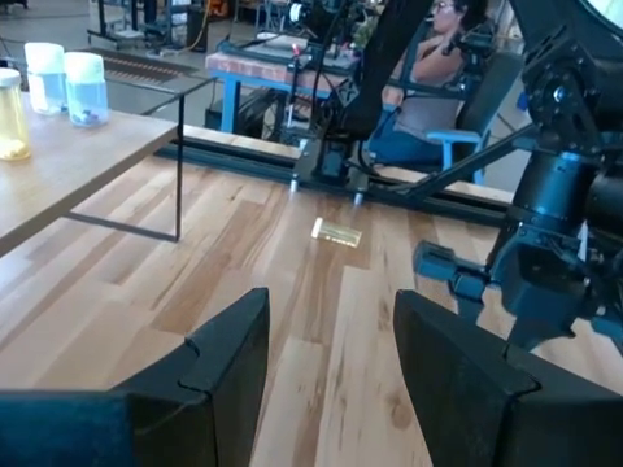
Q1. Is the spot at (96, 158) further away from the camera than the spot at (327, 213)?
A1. no

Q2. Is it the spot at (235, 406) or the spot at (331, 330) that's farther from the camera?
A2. the spot at (331, 330)

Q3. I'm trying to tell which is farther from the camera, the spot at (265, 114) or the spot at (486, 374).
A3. the spot at (265, 114)

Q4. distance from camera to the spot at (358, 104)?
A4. 64.7 centimetres

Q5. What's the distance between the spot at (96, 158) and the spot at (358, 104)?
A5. 41.9 centimetres

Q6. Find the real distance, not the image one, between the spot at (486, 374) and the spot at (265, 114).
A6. 248.0 centimetres

